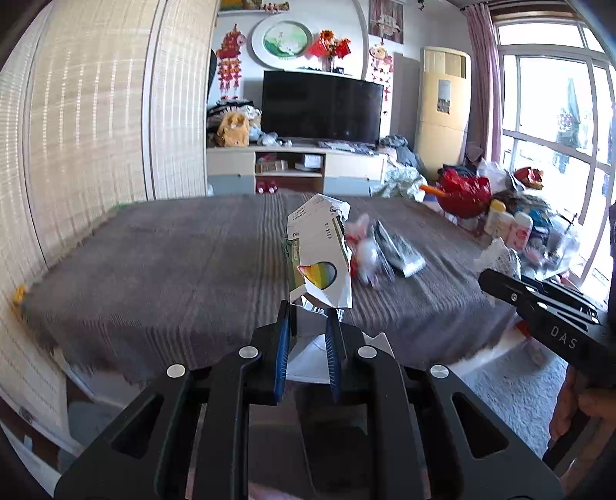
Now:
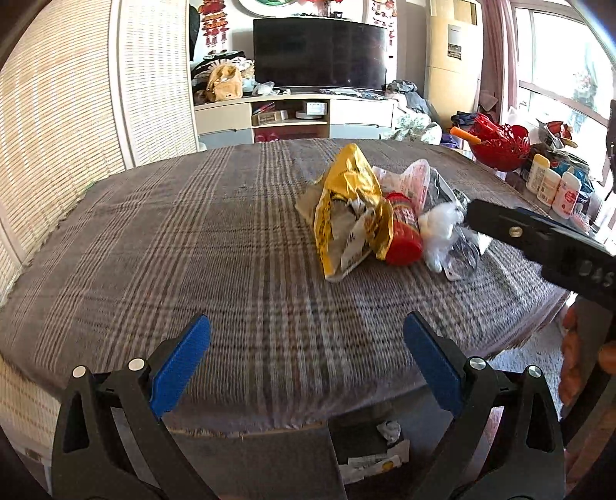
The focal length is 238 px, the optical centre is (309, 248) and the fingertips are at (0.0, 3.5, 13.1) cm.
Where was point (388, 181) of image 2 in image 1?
[346, 229]
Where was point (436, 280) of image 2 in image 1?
[365, 288]
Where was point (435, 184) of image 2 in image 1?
[375, 230]
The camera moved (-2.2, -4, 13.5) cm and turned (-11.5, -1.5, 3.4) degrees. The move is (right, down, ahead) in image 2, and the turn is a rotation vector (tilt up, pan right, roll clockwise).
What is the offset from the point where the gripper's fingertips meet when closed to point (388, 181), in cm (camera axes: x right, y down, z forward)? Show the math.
Match in image 1: (346, 229)
Lens distortion: too large to triangulate
Estimated depth ≈ 25.8 cm
Right of the camera ≈ 9.2 cm
Down from the camera ≈ -7.7 cm
Offset = (right, down, depth) - fingertips = (9.2, -7.7, 25.8) - (0.0, 3.5, 13.1) = (9.2, -11.2, 12.7) cm
Between the fingers? no
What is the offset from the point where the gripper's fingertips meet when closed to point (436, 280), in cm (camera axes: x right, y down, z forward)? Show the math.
Match in image 1: (365, 288)
Lens distortion: too large to triangulate
Estimated depth ≈ 17.8 cm
Right of the camera ≈ 10.7 cm
Down from the camera ≈ 2.8 cm
Offset = (right, down, depth) - fingertips = (10.7, 2.8, 17.8) - (0.0, 3.5, 13.1) = (10.7, -0.7, 4.7) cm
Between the fingers? no
